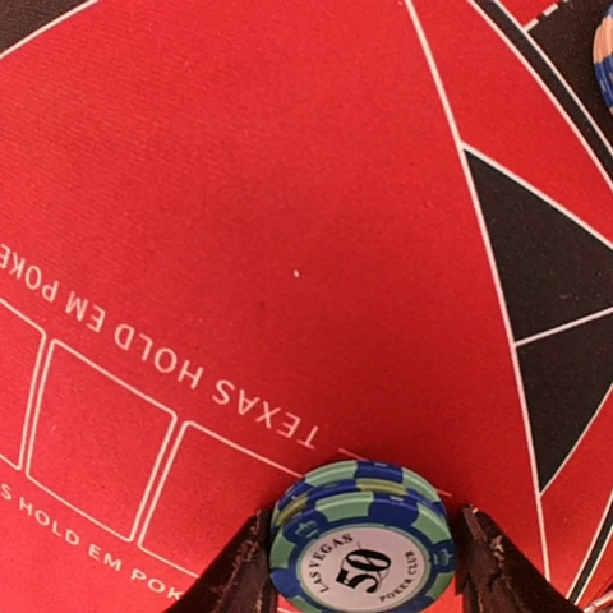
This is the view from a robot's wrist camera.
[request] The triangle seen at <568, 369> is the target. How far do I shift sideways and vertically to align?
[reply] Needs 1.7 inches to the right and 1.5 inches up to point at the triangle seen at <568, 369>.
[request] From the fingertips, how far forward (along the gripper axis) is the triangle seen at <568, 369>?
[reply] Looks like 0.5 inches.
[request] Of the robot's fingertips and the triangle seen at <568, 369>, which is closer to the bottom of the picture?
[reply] The robot's fingertips are closer to the bottom edge than the triangle seen at <568, 369>.
